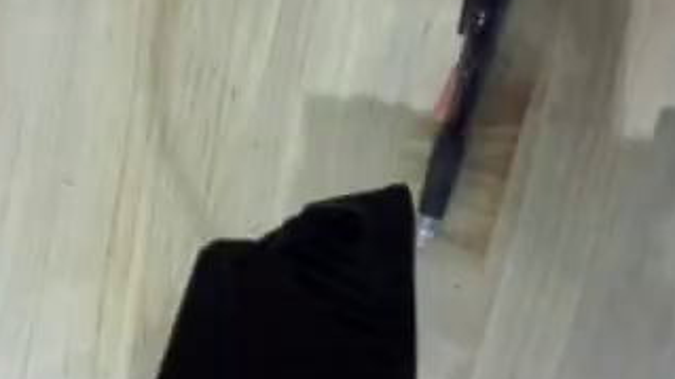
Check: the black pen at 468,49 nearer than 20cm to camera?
No

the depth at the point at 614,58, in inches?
11.4in

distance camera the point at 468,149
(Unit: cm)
30.8cm

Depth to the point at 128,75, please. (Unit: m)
0.324m

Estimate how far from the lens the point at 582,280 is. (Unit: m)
0.313m

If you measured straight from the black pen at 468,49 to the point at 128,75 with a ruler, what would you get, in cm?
14.0cm

